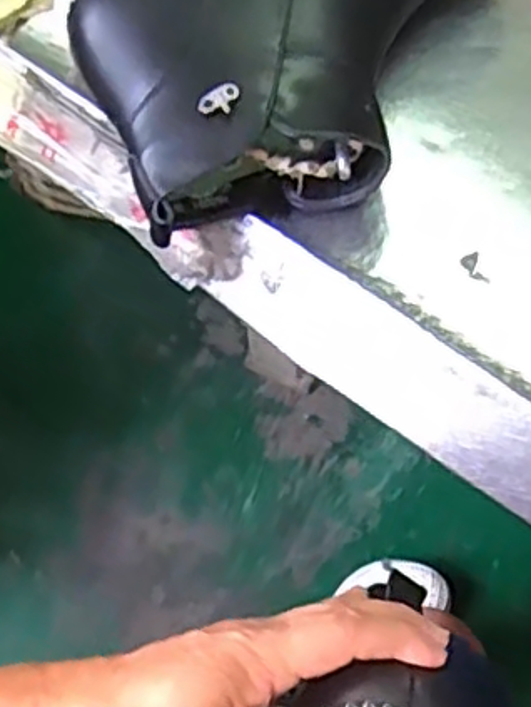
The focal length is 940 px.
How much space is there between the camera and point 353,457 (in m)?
1.113

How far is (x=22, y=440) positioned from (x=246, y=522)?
1.029 ft

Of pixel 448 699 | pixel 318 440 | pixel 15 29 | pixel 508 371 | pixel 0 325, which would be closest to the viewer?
pixel 508 371

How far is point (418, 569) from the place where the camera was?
0.991m

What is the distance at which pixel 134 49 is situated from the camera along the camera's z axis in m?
0.440

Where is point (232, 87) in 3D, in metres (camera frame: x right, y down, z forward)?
(-0.015, -0.117, 0.419)

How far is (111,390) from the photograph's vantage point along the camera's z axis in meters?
1.200

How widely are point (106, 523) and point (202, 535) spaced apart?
0.376 feet

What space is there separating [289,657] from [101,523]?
74.9cm

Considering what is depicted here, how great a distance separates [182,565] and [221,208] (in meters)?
0.666

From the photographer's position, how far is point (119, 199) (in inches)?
19.62

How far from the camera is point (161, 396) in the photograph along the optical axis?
3.856 feet

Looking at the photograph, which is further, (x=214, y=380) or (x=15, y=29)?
(x=214, y=380)

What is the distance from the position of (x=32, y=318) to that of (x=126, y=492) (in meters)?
0.303

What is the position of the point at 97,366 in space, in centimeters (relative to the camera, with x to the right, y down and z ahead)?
(-22.0, 1.8, 122.2)

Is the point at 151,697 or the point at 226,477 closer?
the point at 151,697

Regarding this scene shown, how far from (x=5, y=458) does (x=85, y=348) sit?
181 millimetres

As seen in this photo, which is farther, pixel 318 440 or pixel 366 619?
pixel 318 440

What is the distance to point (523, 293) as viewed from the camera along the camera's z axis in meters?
0.428

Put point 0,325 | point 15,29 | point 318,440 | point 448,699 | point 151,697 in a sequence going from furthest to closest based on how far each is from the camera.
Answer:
point 0,325 > point 318,440 > point 448,699 > point 15,29 > point 151,697

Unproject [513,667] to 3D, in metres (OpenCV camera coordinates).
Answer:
(0.270, 0.342, 1.019)

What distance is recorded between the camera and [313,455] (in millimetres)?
1114

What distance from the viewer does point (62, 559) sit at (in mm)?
1052
